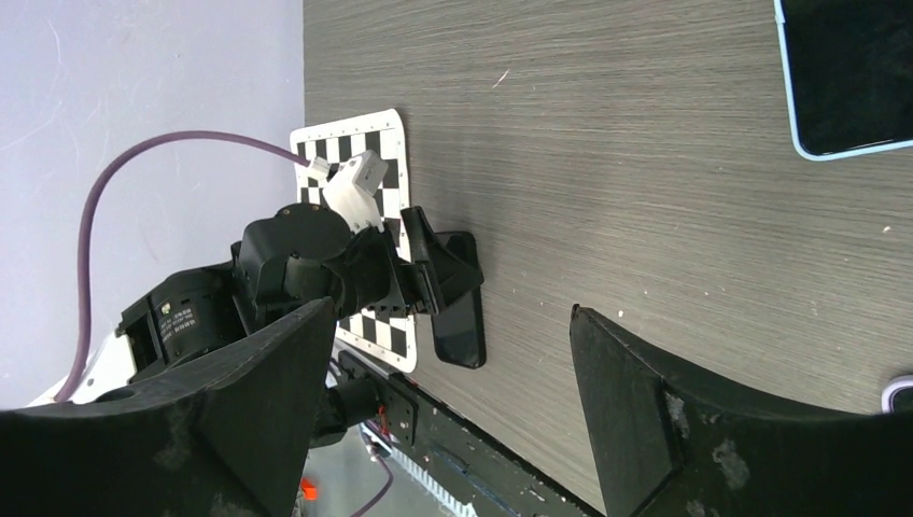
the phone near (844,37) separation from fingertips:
27.0 cm
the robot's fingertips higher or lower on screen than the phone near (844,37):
lower
